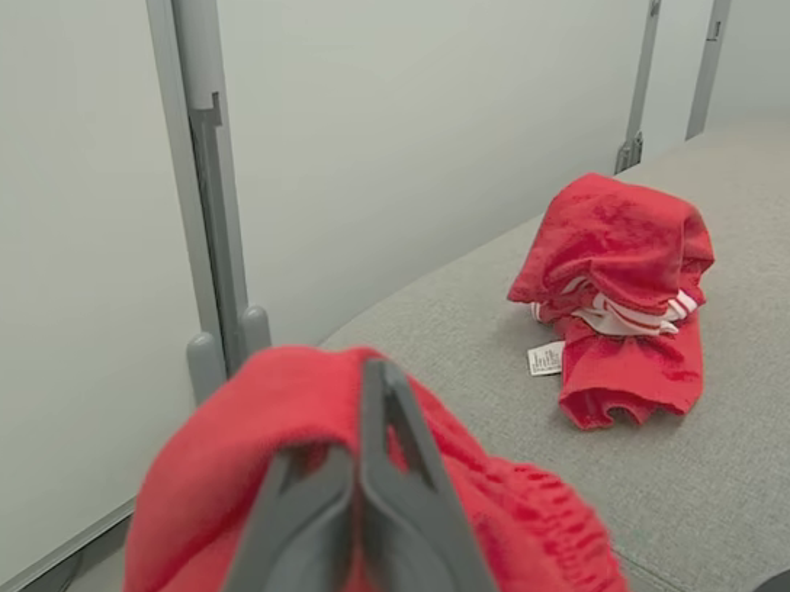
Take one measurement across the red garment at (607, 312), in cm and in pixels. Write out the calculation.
Actual span ≈ 16.9 cm
Endpoints: (597, 427), (619, 182)
Span in pixels = √((619 - 597)² + (427 - 182)²) = 246 px
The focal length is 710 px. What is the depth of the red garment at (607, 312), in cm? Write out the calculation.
Distance = focal length · actual span / span in pixels = 710 · 16.9 / 246 = 48.8 cm
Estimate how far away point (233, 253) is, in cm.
80.9
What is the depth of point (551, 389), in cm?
50.3
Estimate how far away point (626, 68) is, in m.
1.42
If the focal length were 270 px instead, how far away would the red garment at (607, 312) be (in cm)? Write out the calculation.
Distance = focal length · actual span / span in pixels = 270 · 16.9 / 246 = 18.5 cm
